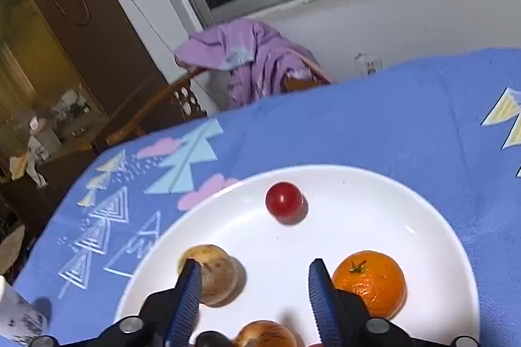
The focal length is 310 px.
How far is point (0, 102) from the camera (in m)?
1.211
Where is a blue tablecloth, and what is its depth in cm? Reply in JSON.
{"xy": [505, 208], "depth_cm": 18.5}
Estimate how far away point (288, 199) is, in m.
0.247
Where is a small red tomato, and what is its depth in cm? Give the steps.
Pixel: (283, 200)
Edge pixels: (275, 183), (292, 216)
Size in the image = √((292 - 275)² + (216 - 183)²) = 37 px
True size ≈ 3.0 cm
Depth = focal length · true size / size in the image = 310 · 3.0 / 37 = 25.1 cm
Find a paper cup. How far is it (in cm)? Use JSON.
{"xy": [6, 310], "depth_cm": 24.4}
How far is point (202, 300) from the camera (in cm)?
21.7
